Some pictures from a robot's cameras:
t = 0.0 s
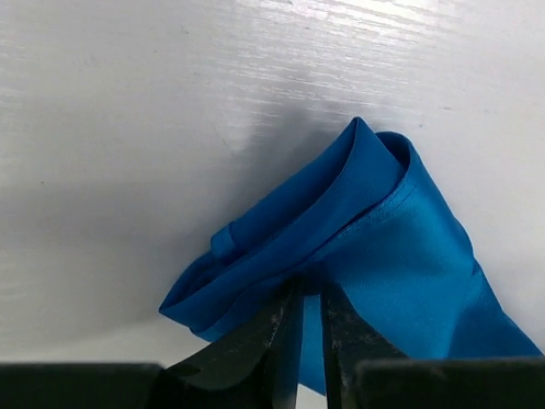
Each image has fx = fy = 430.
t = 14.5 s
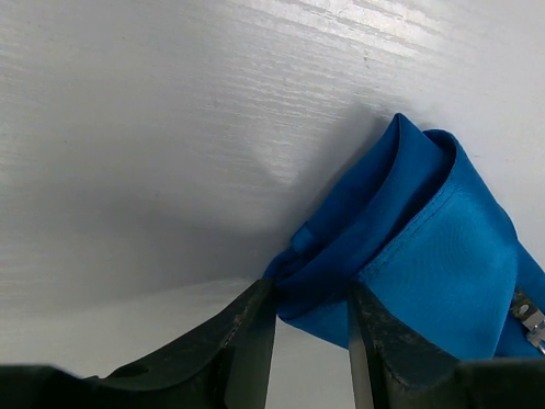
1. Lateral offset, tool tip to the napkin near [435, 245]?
right by 1.8 inches
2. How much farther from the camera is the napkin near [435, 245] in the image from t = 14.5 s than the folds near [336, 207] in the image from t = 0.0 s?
1.1 inches
